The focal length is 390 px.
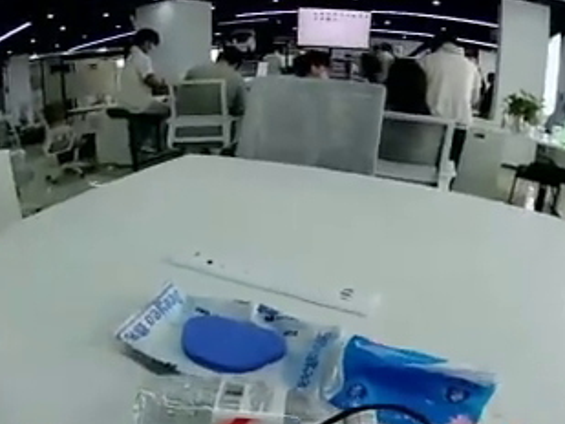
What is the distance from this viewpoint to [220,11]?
5.786 metres

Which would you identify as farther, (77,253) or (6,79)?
(6,79)

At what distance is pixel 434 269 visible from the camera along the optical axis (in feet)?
1.818

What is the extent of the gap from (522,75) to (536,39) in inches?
24.91

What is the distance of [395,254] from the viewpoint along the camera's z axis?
596mm

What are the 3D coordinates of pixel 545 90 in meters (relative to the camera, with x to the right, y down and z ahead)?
(3.645, -1.852, 4.343)

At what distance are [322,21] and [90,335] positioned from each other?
3.257m

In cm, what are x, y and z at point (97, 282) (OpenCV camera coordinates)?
(-26.2, 9.3, 49.8)

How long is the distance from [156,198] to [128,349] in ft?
1.676

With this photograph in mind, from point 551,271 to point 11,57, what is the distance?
681.0cm

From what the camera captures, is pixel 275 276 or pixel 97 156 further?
pixel 97 156

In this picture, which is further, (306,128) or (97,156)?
(97,156)

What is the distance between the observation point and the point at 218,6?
18.812 ft

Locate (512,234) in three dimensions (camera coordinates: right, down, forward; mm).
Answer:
(477, 32, 703)

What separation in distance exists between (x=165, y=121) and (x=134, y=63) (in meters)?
0.704

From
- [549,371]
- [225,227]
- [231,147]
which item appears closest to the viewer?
[549,371]

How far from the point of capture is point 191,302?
43.8 centimetres

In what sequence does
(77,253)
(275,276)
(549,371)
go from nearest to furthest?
(549,371) < (275,276) < (77,253)

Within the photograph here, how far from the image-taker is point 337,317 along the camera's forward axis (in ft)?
1.443

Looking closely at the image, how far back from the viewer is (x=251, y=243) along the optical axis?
0.622 m

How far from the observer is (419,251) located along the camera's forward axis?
0.614 metres

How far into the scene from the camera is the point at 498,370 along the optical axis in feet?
1.136

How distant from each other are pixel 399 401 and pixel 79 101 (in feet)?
19.279
